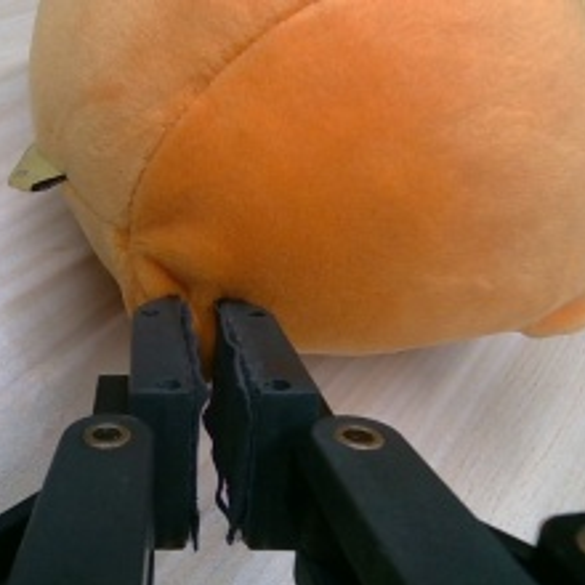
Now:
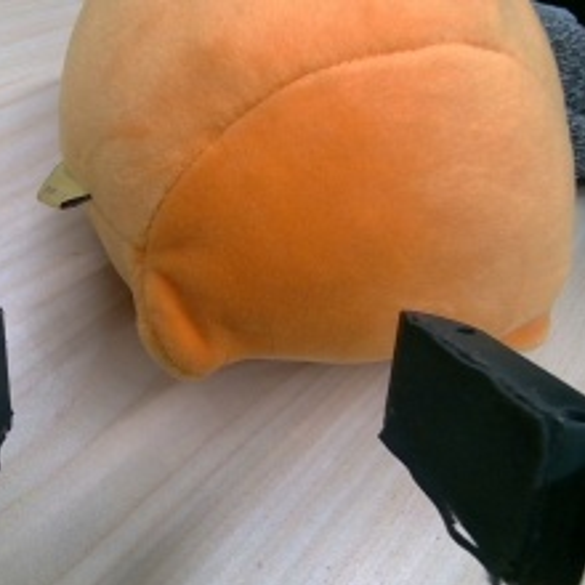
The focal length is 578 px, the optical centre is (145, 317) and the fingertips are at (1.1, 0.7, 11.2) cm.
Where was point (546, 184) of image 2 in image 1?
out of view
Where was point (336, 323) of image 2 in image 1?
[352, 306]
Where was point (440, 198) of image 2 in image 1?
[473, 148]
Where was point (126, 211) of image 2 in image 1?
[104, 187]
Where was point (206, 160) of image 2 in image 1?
[191, 117]
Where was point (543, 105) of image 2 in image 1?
out of view
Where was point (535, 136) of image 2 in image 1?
[582, 73]
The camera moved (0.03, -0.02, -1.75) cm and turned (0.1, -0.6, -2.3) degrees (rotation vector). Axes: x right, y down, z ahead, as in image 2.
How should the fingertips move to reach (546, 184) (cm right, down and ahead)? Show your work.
Same point in image 1: out of view, so can't triangulate
Depth by eye ≈ 11.6 cm
Right of the camera = (x − centre x) × depth ÷ focal length = (546 − 145) × 11.6 ÷ 578 = 8.0 cm
Down from the camera = (y − centre y) × depth ÷ focal length = (184 − 317) × 11.6 ÷ 578 = -2.7 cm
From the fingertips = (right, down, depth) − fingertips = (8.0, -2.7, 11.6) − (1.1, 0.7, 11.2) = (6.9, -3.4, 0.4) cm
Is that point where the fingertips would close? no
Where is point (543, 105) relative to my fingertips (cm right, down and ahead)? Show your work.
Same point in image 1: out of view, so can't triangulate
Depth by eye ≈ 11.1 cm
Right of the camera = (x − centre x) × depth ÷ focal length = (543 − 145) × 11.1 ÷ 578 = 7.6 cm
Down from the camera = (y − centre y) × depth ÷ focal length = (105 − 317) × 11.1 ÷ 578 = -4.1 cm
From the fingertips = (right, down, depth) − fingertips = (7.6, -4.1, 11.1) − (1.1, 0.7, 11.2) = (6.5, -4.8, -0.1) cm
Is that point where the fingertips would close? no
